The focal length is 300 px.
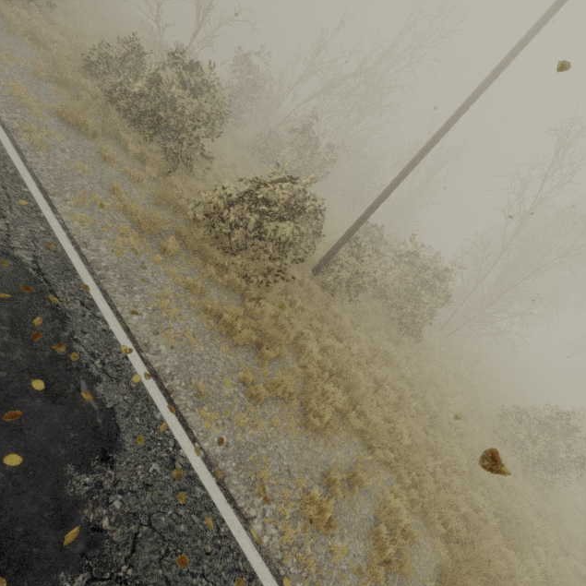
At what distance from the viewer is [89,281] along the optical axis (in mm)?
5002

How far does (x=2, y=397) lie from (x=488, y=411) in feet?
51.1

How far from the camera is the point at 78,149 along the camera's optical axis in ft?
25.7

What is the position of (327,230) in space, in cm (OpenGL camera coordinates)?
(201, 366, -1720)

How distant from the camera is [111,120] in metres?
9.27

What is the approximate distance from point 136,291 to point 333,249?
6.86 meters

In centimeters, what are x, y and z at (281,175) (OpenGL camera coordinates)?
(-28, 306, -770)

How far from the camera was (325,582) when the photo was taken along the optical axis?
4.14 metres

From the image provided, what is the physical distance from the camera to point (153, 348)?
5.02m

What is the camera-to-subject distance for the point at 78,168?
7.25 metres

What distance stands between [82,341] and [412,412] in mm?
8447

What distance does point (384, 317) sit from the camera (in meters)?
12.2

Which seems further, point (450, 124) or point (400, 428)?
point (450, 124)

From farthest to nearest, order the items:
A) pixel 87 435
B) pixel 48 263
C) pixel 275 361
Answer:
1. pixel 275 361
2. pixel 48 263
3. pixel 87 435

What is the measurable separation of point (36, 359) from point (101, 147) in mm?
7089

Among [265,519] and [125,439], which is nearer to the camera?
[125,439]

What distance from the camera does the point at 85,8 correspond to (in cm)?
1864

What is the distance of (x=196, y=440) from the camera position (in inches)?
170

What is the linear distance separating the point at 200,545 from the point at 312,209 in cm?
716

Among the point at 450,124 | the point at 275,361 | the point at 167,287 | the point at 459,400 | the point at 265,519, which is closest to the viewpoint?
the point at 265,519

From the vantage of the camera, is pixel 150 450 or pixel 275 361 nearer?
pixel 150 450

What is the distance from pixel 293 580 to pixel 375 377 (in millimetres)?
5803
